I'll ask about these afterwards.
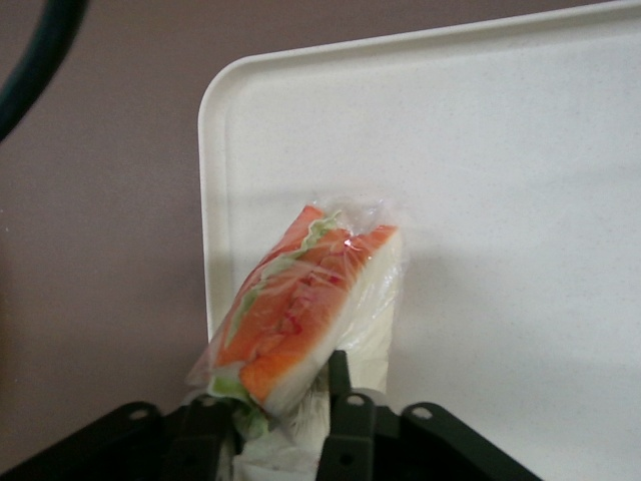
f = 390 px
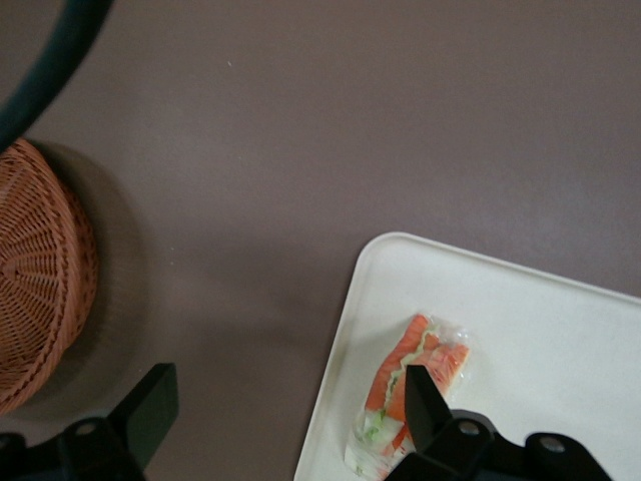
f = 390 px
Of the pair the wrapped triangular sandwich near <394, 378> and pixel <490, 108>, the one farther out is pixel <490, 108>.
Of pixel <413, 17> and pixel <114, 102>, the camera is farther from pixel <114, 102>.
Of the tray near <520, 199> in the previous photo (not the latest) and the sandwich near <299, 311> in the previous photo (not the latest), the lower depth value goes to the sandwich.
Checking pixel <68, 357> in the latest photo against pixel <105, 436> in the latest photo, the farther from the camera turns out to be pixel <68, 357> in the latest photo.
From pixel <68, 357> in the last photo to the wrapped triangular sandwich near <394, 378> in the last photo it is 343 mm.
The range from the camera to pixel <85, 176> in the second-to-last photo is 258 mm.
